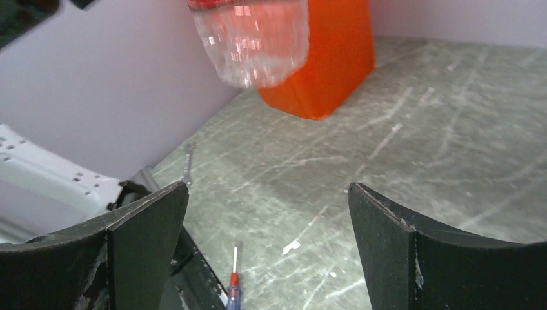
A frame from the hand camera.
Distance (the bin at column 329, row 58, the spot at pixel column 60, row 172): 51.1cm
range the spot at pixel column 320, row 204 to the spot at pixel column 318, row 281: 12.9cm
the spot at pixel column 170, row 115 range from camera: 79.0cm
depth reading for the bin at column 329, row 58: 56.5cm
depth reading for the spot at pixel column 144, row 131: 76.4cm
camera-to-spot at pixel column 318, row 281 distance: 40.2cm
the spot at pixel column 127, row 214 camera distance: 9.7cm
